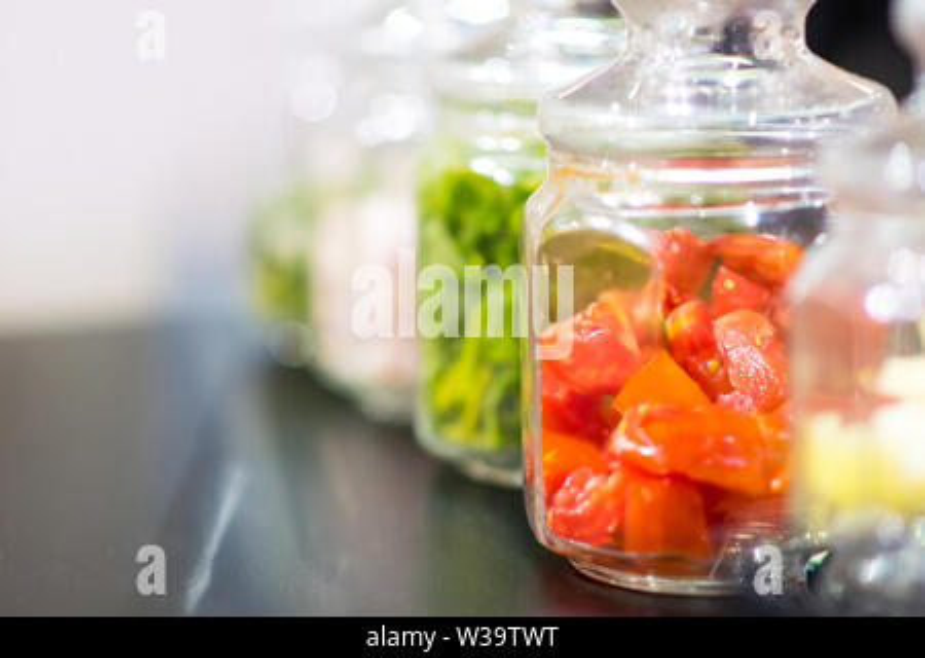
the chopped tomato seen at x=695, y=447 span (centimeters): 4.0
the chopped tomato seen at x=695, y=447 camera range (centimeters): 60.1
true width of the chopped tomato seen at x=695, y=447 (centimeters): 1.8
